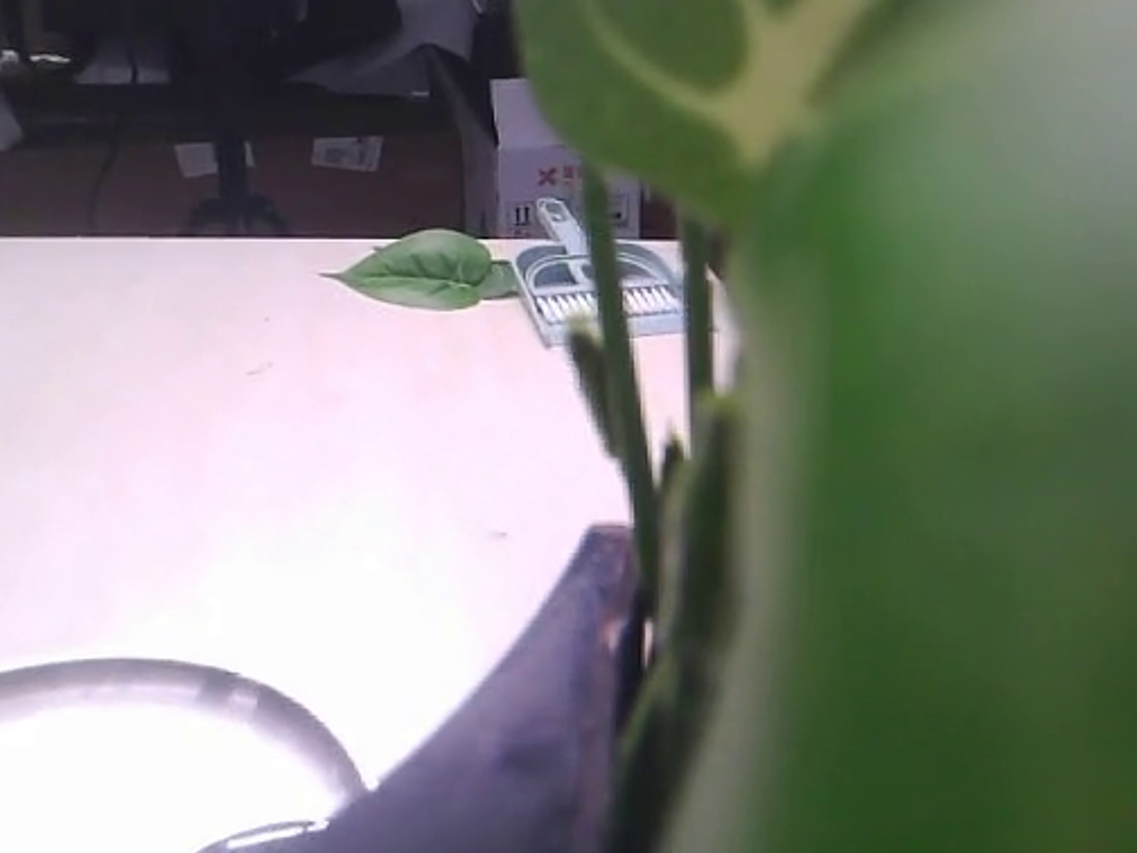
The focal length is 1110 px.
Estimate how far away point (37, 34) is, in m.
1.869
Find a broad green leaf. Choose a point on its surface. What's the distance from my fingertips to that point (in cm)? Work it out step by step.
Where the fingertips would meet: pixel (682, 600), depth ≈ 12.0 cm
Broad green leaf: pixel (432, 271), depth ≈ 75.1 cm
Ahead = object depth - fingertip depth = 75.1 - 12.0 = 63.1 cm
Right of the fingertips ≈ -17.1 cm
Down from the fingertips ≈ -5.4 cm
Total distance = √(ahead² + right² + down²) = √(63.1² + (-17.1)² + (-5.4)²) = 65.6 cm
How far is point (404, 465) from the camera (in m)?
0.528
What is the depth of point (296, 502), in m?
0.496
